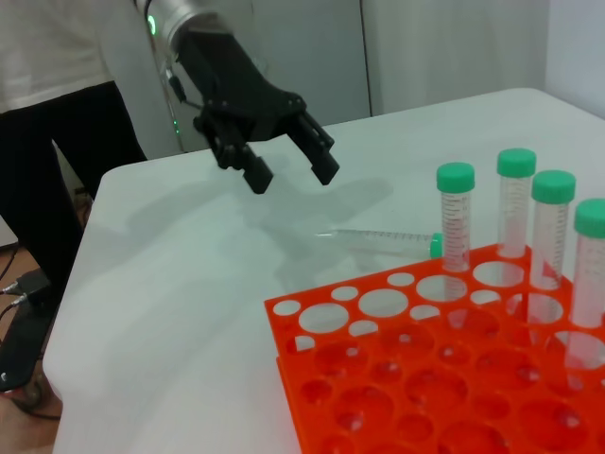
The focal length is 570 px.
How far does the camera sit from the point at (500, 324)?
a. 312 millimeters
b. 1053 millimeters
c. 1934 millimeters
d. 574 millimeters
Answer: a
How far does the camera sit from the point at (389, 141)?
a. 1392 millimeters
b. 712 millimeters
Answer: b
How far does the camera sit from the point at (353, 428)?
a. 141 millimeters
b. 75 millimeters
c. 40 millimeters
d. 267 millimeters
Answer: d
